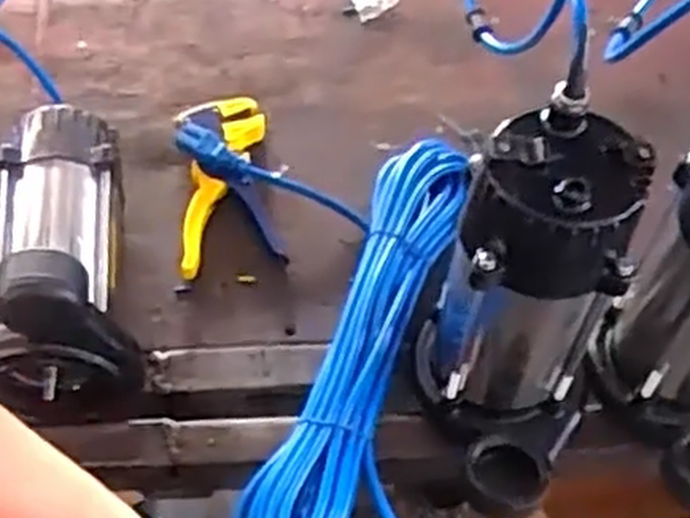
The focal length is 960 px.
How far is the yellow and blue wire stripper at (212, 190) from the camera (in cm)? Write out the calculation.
Edges: (251, 97), (274, 260)
True size ~ 13.6 cm
Apparent size = sqrt((274 - 251)**2 + (260 - 97)**2) = 165 px
Depth = focal length * true size / apparent size = 960 * 13.6 / 165 = 79.1 cm
